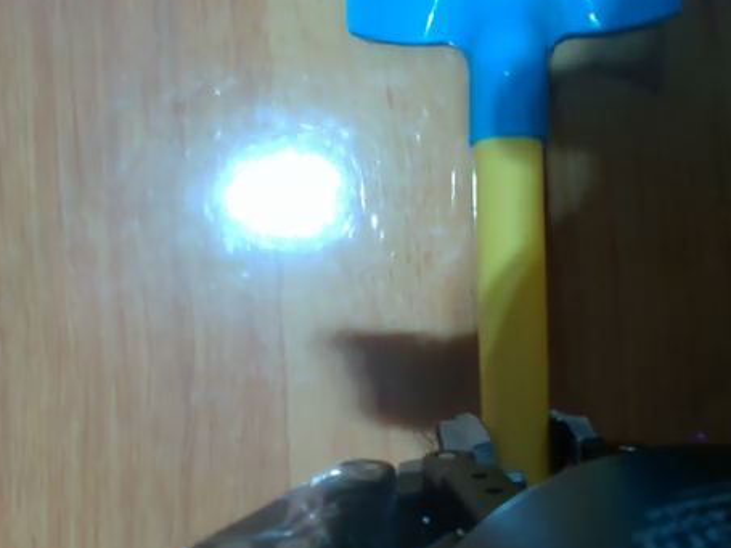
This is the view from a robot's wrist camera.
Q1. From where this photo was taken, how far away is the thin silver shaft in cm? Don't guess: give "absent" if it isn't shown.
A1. absent

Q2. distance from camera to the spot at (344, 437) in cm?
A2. 25.5 centimetres

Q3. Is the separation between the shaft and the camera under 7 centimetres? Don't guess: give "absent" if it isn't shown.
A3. no

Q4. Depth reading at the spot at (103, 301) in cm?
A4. 25.1 centimetres

